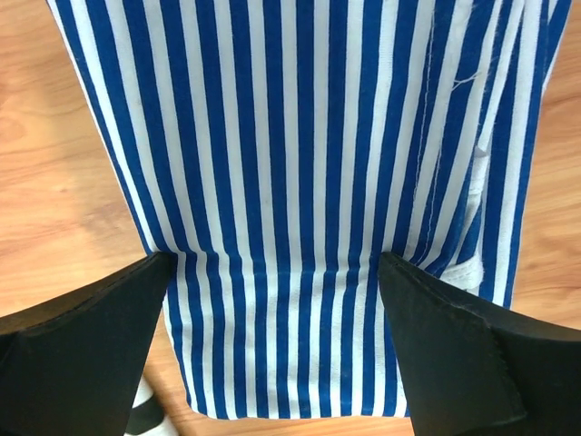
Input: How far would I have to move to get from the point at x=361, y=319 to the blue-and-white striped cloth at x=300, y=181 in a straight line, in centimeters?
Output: approx 6.7cm
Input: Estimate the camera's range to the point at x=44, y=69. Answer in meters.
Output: The depth is 0.126m.
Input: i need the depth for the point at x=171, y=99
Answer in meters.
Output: 0.120m from the camera.
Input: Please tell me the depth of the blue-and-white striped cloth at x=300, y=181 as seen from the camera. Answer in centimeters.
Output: The depth is 13.0cm.
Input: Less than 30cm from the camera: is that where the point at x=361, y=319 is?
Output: yes
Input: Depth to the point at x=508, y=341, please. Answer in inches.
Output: Its depth is about 2.5in.
